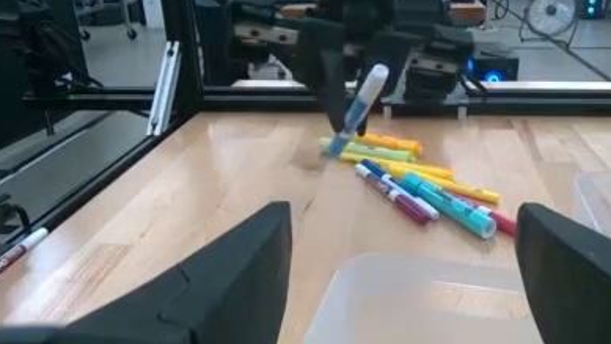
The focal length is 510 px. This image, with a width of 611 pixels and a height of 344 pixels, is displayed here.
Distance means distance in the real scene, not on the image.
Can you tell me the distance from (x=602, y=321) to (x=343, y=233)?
391 mm

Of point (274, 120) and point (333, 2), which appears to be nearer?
point (333, 2)

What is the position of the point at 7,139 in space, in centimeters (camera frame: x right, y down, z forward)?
(-167.3, -19.0, 302.0)

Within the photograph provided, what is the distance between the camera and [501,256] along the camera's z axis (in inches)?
16.36

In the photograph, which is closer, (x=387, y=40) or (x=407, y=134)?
(x=387, y=40)

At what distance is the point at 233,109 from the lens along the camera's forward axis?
2.708ft

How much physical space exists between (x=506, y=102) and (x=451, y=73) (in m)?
0.399

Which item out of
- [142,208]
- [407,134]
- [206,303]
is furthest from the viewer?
[407,134]

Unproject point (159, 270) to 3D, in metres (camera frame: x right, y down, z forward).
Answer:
(-0.116, 0.079, 0.425)

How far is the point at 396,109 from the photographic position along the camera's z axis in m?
0.752

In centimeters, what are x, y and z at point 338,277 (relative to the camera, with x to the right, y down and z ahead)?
(2.7, 8.2, 40.0)

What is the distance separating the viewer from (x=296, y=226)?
475 mm

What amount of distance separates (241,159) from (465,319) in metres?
0.363

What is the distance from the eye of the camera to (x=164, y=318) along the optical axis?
6.4 cm

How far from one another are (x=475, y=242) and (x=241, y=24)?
26.6cm

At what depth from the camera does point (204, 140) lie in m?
0.701

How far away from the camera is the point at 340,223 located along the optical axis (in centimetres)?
47.7

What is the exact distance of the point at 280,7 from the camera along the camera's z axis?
1.201 ft

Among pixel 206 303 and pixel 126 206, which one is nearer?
pixel 206 303

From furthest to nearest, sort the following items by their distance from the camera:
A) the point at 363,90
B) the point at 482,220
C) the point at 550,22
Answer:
1. the point at 550,22
2. the point at 482,220
3. the point at 363,90

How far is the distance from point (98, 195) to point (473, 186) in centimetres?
40.0

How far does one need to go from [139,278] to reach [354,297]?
0.169 metres

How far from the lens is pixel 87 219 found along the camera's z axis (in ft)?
1.694
